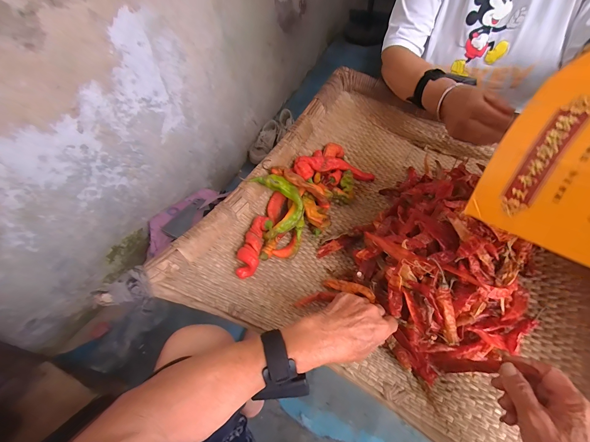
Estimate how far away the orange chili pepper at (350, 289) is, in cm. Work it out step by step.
Opposite edges: (325, 280), (375, 298)
True size ≈ 8.5 cm
Size in pixels = √((375 - 325)² + (298 - 280)²) = 53 px
Focal length ≈ 280 px
Depth = focal length × true size / size in pixels = 280 × 8.5 / 53 = 44.9 cm
